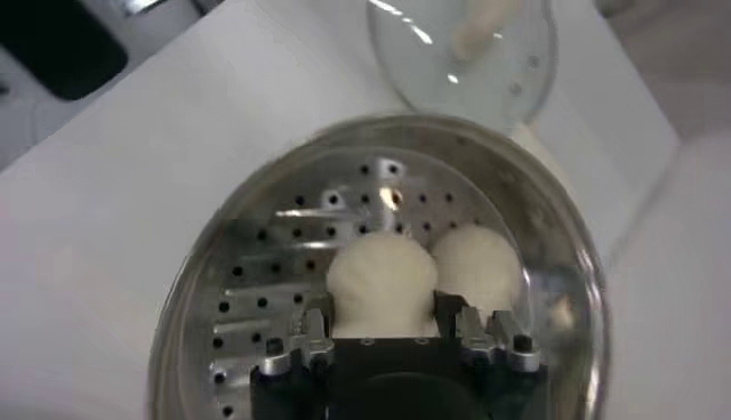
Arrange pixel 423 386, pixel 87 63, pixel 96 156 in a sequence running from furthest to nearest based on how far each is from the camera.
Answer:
pixel 87 63, pixel 96 156, pixel 423 386

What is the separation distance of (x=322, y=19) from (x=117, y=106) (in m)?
0.235

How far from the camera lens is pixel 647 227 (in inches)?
22.41

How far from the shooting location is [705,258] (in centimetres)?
47.5

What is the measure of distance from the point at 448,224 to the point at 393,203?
0.168 ft

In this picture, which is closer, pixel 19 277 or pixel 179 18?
pixel 19 277

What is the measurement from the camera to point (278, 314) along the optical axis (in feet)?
0.850

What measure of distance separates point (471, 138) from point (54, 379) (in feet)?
1.348

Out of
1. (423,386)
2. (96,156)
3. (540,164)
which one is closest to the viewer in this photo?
(423,386)

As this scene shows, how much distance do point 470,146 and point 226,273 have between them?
7.38 inches

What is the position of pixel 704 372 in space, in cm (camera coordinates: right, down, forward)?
(37.3, 17.3, 41.4)

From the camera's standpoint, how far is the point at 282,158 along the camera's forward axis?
0.192 m

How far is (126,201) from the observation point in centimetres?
35.8

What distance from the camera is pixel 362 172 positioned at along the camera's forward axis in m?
0.284

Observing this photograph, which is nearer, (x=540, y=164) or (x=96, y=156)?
(x=540, y=164)

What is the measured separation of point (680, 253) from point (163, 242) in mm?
637

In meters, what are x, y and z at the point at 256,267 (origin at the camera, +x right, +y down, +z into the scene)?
(-0.075, 0.034, 0.254)

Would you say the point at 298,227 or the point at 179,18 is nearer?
the point at 298,227

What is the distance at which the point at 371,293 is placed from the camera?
0.723 feet

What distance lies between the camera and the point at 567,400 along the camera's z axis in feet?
0.911

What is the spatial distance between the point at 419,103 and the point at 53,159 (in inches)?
15.08

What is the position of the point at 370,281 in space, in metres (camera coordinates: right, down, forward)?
(0.001, 0.038, 0.224)

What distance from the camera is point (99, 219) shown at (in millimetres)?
350
